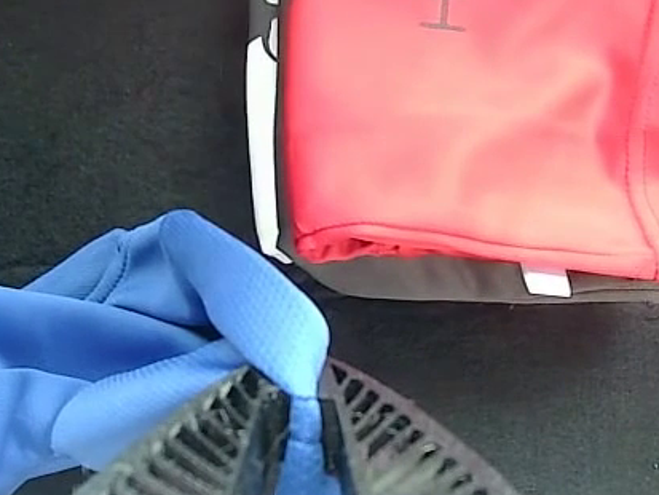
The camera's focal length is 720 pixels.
[request] I need to know: is the point at column 560, row 449 nearer the camera than the folded red shirt located at column 493, row 93 is? Answer yes or no.
[reply] No
[request] Depth to the point at column 425, row 95, please. Reply in plain English.
[reply] Roughly 9.6 inches from the viewpoint.
[request] In this picture, how far from the camera is the point at column 559, row 478? Reply in plain English.
[reply] Its depth is about 11.7 inches.
[request] is the point at column 420, row 289 more distant from the lens than the point at column 503, row 259
Answer yes or no.
[reply] Yes
[request] I'd like the distance from the camera to the point at column 616, row 155. Reply in plain English.
[reply] The depth is 10.0 inches.
